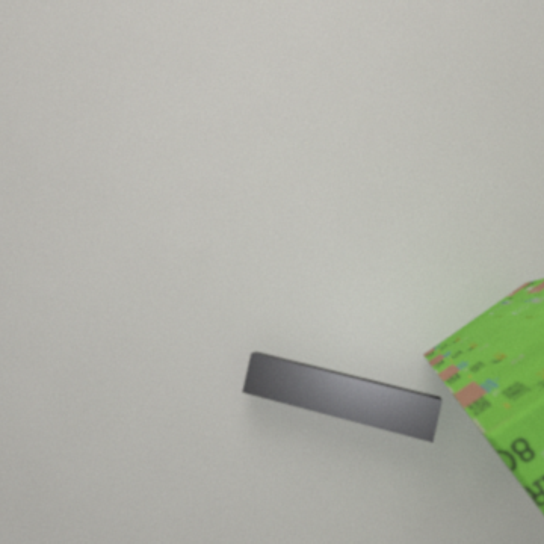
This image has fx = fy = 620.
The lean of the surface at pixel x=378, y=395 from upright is 89 deg.
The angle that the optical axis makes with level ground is 79 deg.
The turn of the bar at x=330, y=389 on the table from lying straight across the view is 13 deg.
